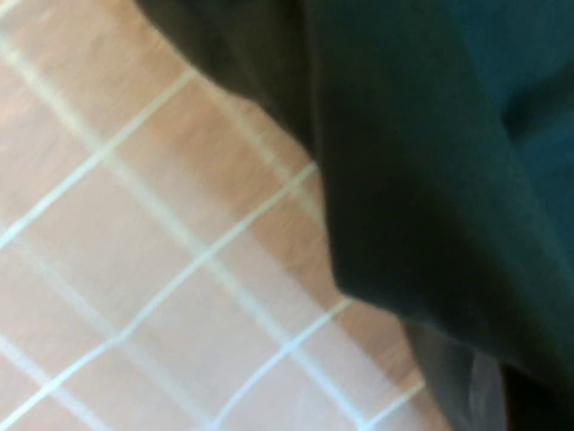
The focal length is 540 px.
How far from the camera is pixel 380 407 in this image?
0.207 m

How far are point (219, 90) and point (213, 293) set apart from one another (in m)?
0.069

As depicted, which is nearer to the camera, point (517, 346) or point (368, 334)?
point (517, 346)

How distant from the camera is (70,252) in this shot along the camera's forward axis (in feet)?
0.606

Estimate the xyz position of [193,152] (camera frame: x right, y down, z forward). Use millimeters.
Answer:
(-30, -20, 176)

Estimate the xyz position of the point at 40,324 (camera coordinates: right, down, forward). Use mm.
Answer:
(-84, 37, 193)

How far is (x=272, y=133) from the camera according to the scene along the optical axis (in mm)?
176

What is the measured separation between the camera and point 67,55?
16.7 centimetres

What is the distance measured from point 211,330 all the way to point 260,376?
0.086ft

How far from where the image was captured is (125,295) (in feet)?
0.623

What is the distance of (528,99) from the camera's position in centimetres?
17.2

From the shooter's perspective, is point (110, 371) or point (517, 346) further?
point (110, 371)

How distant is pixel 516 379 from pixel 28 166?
6.06 inches

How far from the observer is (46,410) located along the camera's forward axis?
204 mm

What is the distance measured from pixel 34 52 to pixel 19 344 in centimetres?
9.8

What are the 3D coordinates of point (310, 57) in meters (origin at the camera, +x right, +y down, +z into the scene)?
(0.007, -0.047, 0.161)

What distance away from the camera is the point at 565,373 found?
85 mm

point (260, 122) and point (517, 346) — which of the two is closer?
point (517, 346)

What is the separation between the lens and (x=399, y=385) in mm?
204

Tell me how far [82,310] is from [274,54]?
0.108 meters
